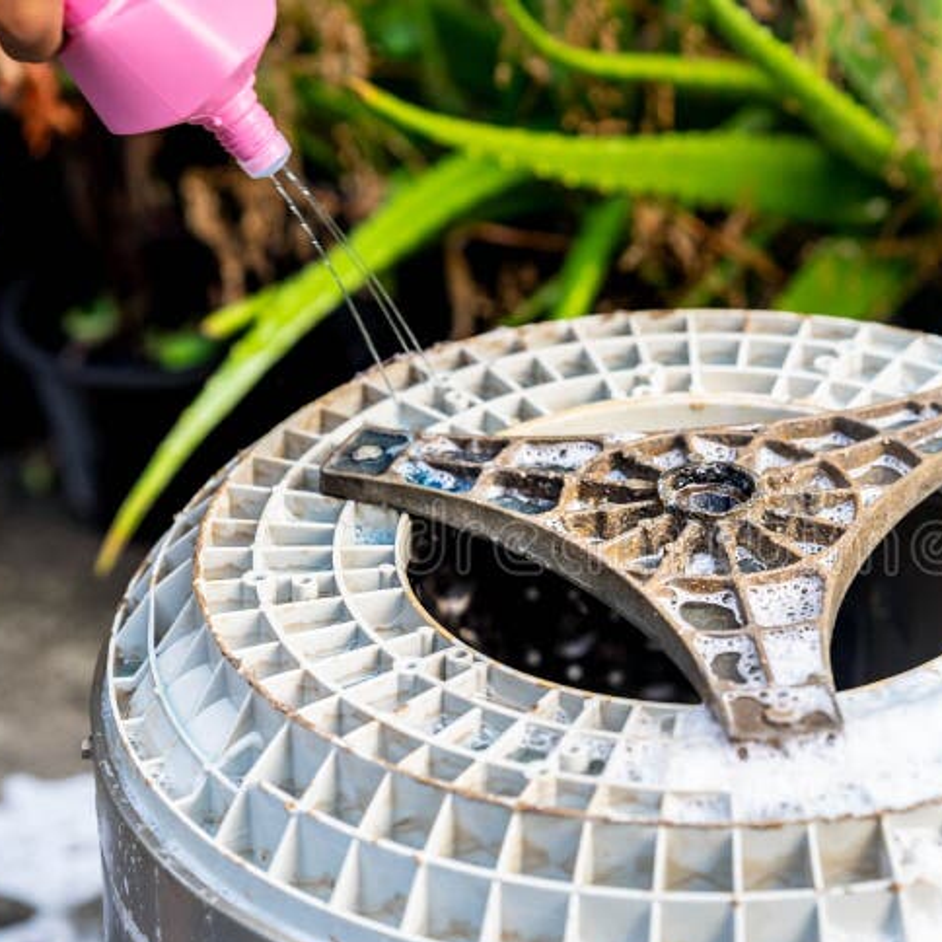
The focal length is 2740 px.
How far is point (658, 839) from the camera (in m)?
0.849
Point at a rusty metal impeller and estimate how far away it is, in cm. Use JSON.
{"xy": [701, 528], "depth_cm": 95.4}
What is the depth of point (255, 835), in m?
0.880
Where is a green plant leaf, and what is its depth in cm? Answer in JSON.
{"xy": [662, 162], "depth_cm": 135.1}
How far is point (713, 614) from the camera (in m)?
0.927
